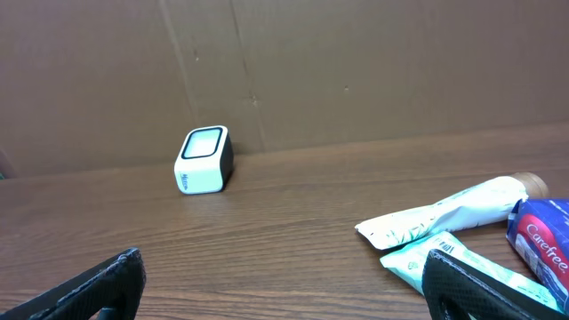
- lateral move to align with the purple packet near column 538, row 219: right: 23.0 centimeters
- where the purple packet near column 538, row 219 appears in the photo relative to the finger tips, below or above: above
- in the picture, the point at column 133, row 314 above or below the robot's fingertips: below
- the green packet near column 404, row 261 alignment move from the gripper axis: right: 12.1 centimeters, down: 14.1 centimeters
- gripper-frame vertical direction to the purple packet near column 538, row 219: down
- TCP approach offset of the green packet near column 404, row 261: 14.7 centimeters
